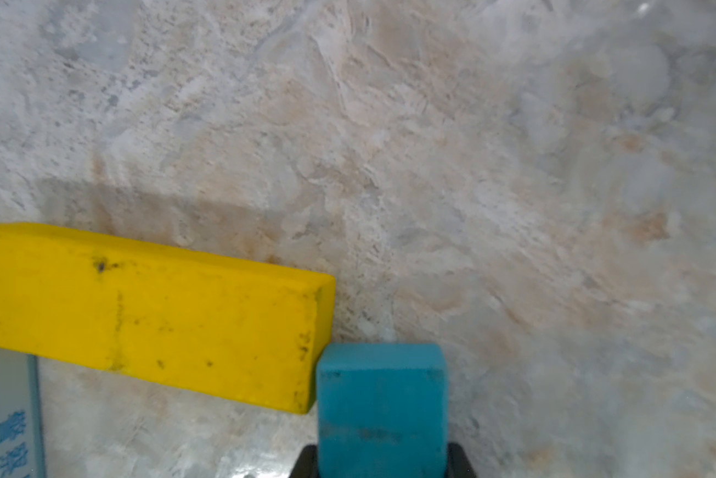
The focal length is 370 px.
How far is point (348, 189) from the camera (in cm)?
9.4
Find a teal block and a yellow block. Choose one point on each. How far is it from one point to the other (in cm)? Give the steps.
Teal block: at (379, 393), depth: about 7.9 cm
Yellow block: at (149, 313), depth: about 8.8 cm
Offset in the image plane: about 5.7 cm
Depth offset = 8.8 - 7.9 = 0.9 cm
Straight-line distance = sqrt(offset in the image plane^2 + depth offset^2) = sqrt(5.7^2 + 0.9^2) = 5.8 cm
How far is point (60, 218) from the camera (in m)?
0.11
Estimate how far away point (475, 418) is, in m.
0.10
